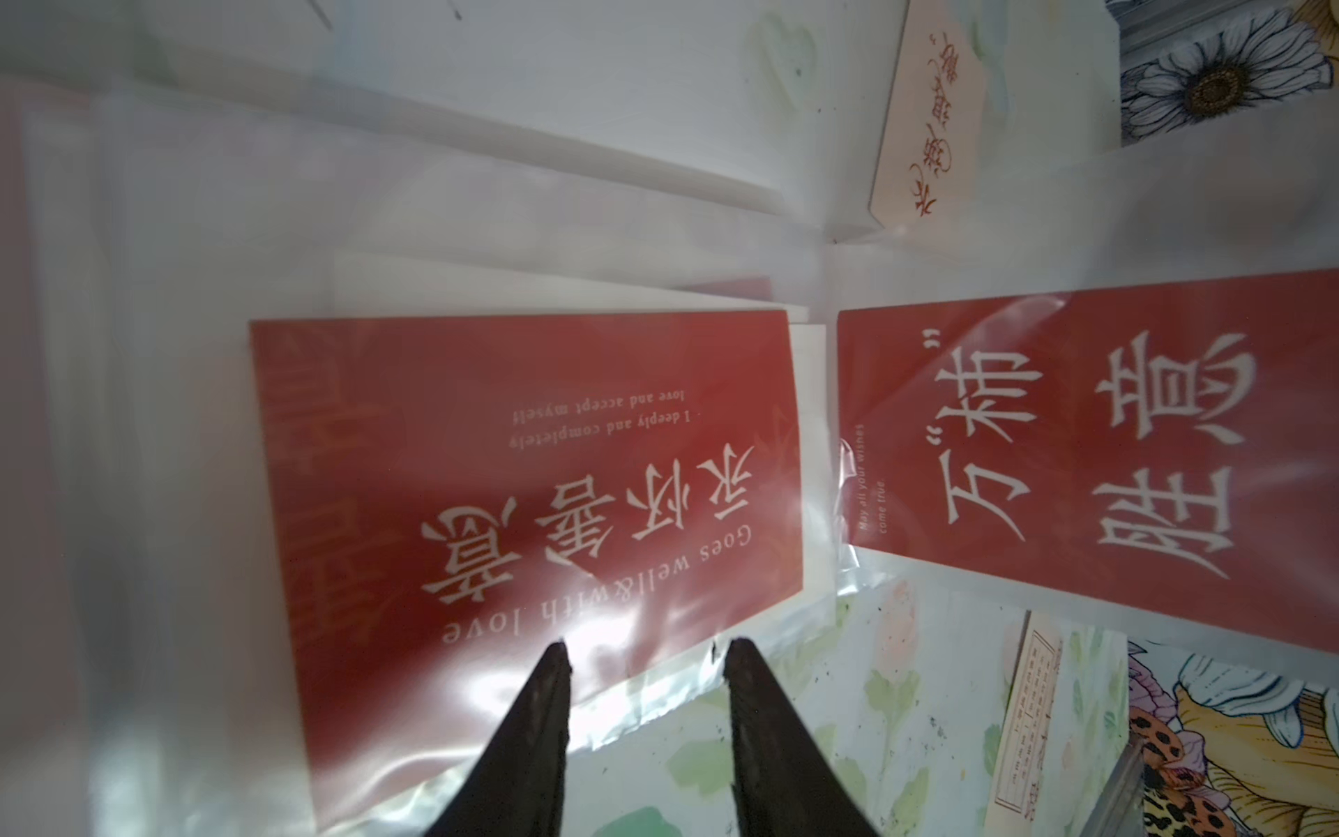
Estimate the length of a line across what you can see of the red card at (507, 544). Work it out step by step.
Real size ≈ 14.4 cm
Endpoints: (282, 574), (800, 507)
Size in pixels = √((800 - 282)² + (574 - 507)²) = 522 px
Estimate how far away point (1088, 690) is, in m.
0.429
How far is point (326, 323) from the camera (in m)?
0.092
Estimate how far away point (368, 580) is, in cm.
9.6
